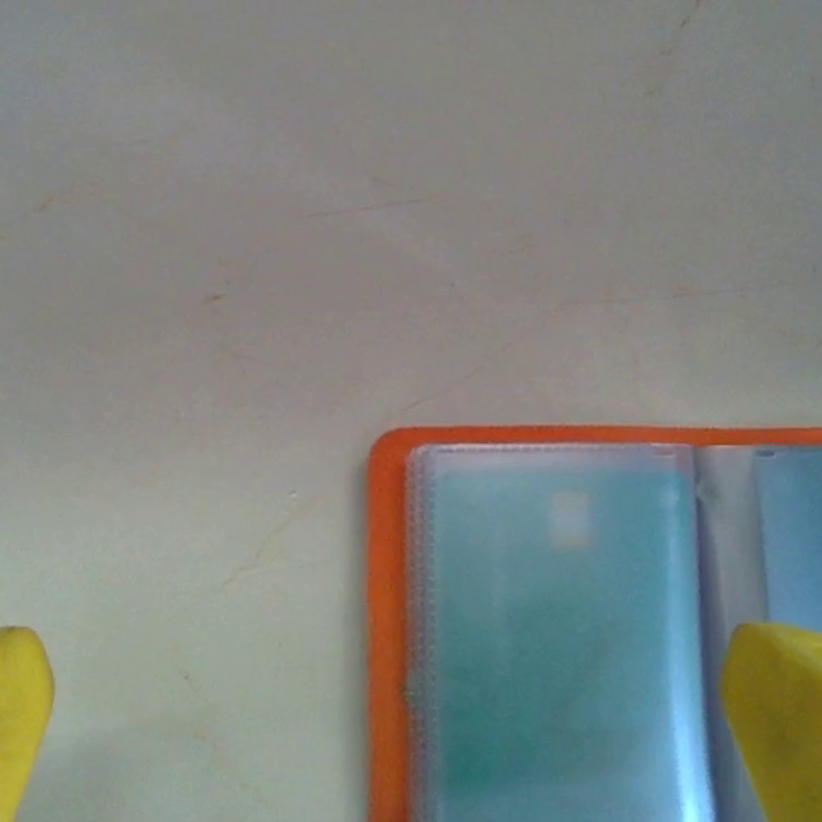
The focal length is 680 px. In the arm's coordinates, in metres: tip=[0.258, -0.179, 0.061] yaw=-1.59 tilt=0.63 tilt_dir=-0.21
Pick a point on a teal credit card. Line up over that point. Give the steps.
Teal credit card: pixel (555, 667)
Where the gripper would land: (353, 617)
Error right in the picture ≈ 0.038 m
Error up in the picture ≈ -0.009 m
Picture right, in the arm's axes = (cos(yaw), sin(yaw)) = (cos(-1.59), sin(-1.59)) = (-0.019, -1.000)
Picture up, in the arm's axes = (-sin(yaw), cos(yaw)) = (1.000, -0.019)
Move = error right * picture right + error up * picture up = 0.038 * (-0.019, -1.000) + (-0.009) * (1.000, -0.019) = (-0.010, -0.038) m
Goal = tip + move = (0.258, -0.179) + (-0.010, -0.038) = (0.248, -0.217) m
Distance to move = sqrt((-0.010)^2 + (-0.038)^2) = 0.039 m
Lined up already (within 0.02 m)? 0.039 >= 0.02, so no
